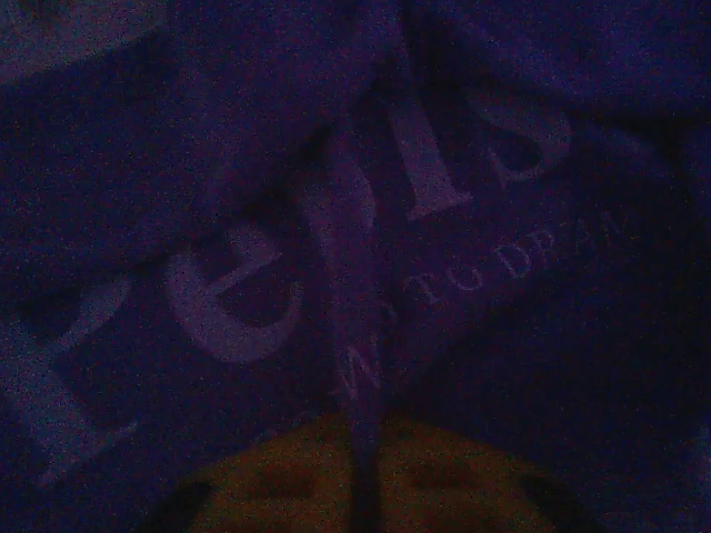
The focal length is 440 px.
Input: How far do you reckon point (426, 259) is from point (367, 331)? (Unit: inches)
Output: 0.8 inches
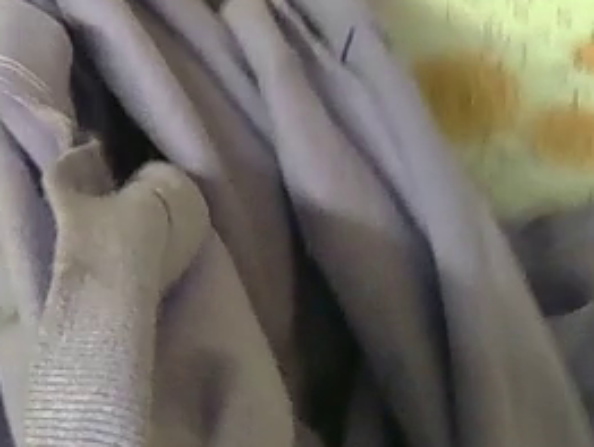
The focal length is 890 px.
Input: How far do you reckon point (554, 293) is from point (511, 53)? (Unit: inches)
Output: 4.0 inches
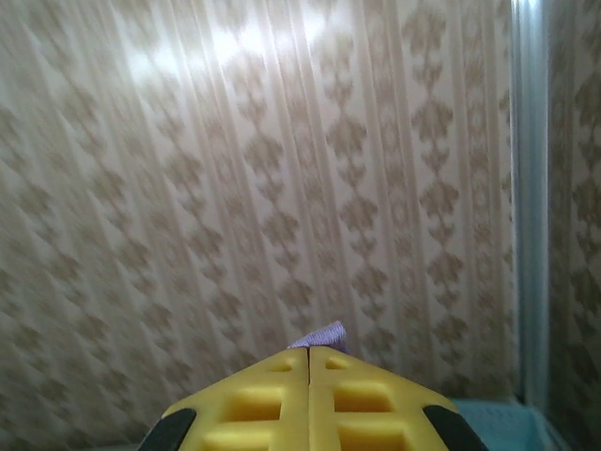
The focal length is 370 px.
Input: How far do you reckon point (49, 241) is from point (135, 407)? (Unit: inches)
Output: 15.8 inches
